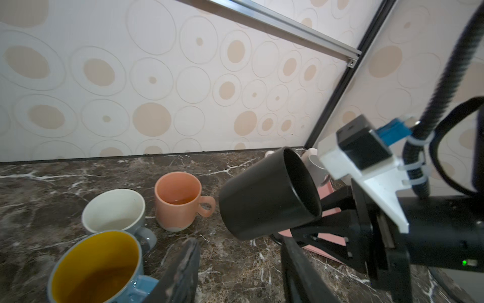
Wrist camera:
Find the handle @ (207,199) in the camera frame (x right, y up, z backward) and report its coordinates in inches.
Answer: -2.7, -3.7, -14.1
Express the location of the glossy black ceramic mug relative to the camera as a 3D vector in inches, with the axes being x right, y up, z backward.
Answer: 1.2, -1.7, -6.7
